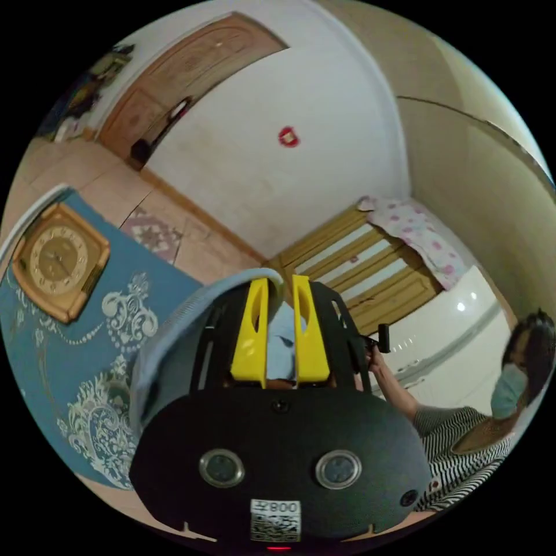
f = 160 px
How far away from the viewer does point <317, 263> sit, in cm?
210.9 centimeters

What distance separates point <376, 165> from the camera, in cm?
163.9 centimeters

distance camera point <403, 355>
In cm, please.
109.3 centimeters

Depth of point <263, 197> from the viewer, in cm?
181.9 centimeters

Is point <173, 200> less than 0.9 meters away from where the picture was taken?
no

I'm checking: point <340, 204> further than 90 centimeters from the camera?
yes

